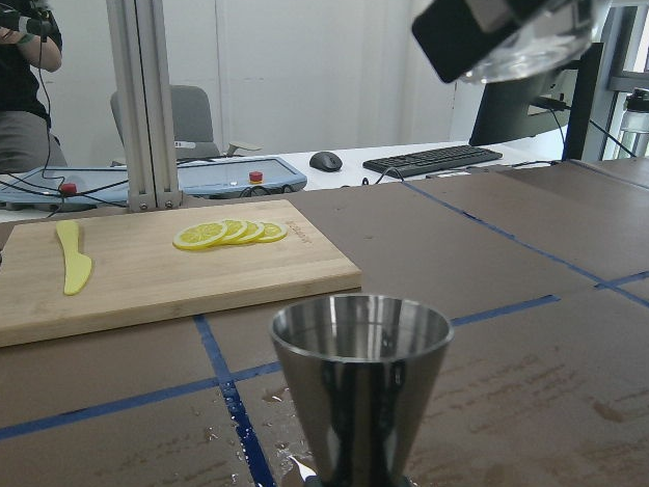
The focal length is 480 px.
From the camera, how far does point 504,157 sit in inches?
57.49

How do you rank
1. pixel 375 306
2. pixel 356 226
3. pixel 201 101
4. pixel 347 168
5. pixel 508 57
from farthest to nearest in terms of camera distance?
pixel 201 101
pixel 347 168
pixel 356 226
pixel 375 306
pixel 508 57

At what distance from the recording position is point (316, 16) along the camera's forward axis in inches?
100.92

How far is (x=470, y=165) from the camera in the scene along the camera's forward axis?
138.7 cm

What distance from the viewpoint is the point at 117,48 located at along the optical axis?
1.844ft

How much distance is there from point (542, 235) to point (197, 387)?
47.8 cm

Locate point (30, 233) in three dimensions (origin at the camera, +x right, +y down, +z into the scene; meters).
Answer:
(-0.323, -0.011, 0.529)

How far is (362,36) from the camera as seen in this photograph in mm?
2699

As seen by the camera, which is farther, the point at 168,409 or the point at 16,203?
the point at 16,203

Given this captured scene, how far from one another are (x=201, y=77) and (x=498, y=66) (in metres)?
2.525

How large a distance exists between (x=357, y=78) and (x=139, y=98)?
2.373 m

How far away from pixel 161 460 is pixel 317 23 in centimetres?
264.9

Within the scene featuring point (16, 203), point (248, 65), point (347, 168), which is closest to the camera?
point (16, 203)

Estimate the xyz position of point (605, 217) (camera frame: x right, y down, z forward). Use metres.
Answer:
(0.402, -0.037, 0.690)

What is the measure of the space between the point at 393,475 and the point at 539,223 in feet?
1.993

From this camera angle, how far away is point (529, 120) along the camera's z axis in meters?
1.047

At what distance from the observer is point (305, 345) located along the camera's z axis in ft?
0.488

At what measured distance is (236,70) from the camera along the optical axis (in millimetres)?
2495

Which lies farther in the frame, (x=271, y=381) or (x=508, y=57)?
(x=271, y=381)

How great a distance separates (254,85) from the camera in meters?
2.564

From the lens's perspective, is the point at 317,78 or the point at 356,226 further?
the point at 317,78

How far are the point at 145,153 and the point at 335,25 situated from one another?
2298mm

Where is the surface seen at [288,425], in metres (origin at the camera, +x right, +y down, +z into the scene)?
(-0.023, 0.114, 0.303)
